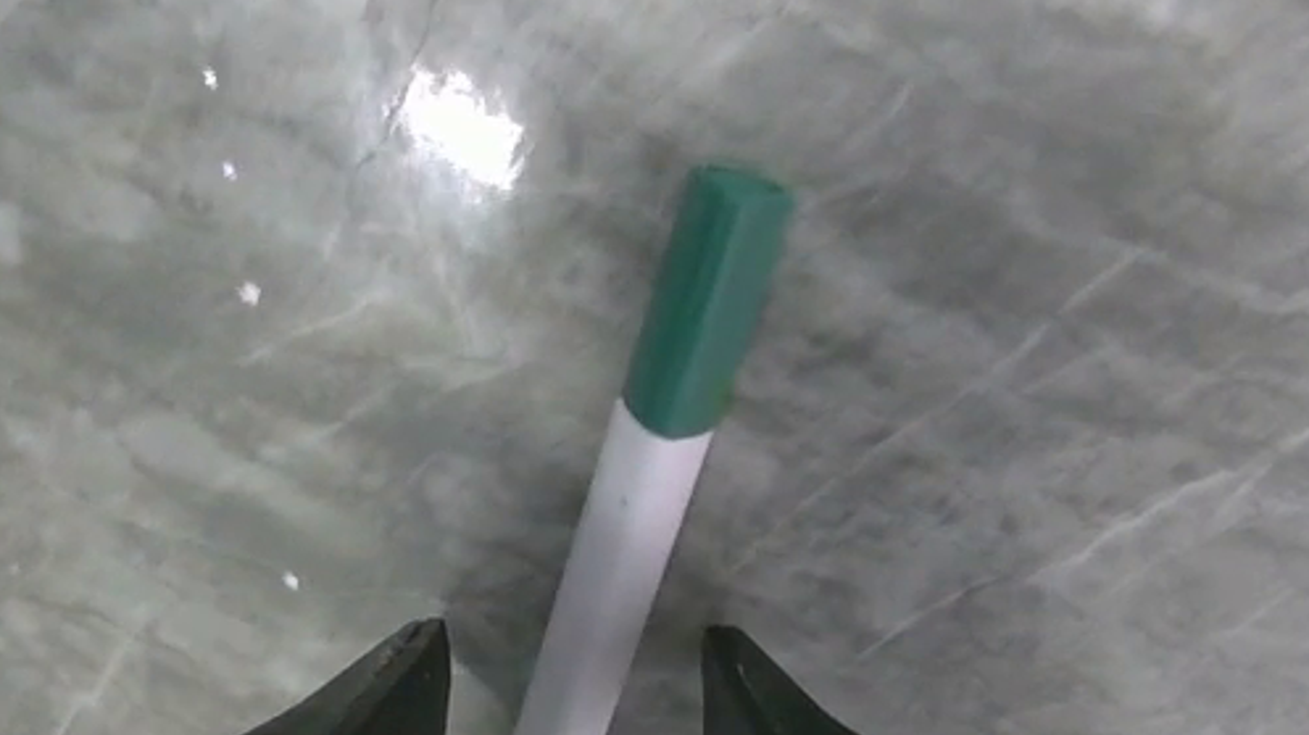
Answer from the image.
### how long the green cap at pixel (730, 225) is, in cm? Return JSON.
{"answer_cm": 3.2}

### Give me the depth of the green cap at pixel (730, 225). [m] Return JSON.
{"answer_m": 0.118}

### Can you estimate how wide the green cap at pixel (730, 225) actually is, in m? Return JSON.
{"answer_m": 0.013}

